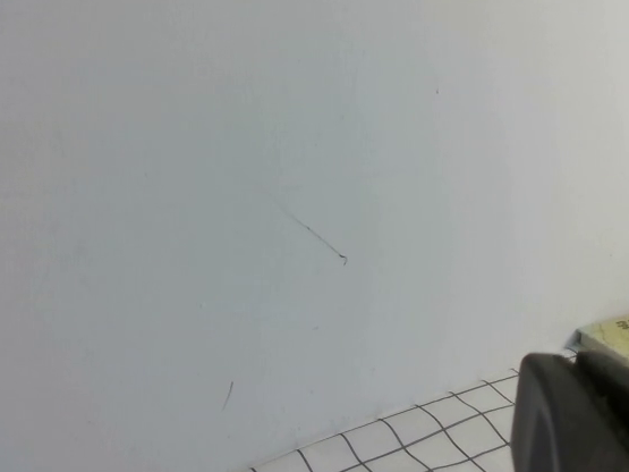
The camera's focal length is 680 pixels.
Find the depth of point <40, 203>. 45.6cm.
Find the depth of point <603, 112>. 73.4cm.
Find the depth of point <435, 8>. 57.3cm.
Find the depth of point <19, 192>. 44.7cm.
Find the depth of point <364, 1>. 53.6cm.
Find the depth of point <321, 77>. 53.9cm.
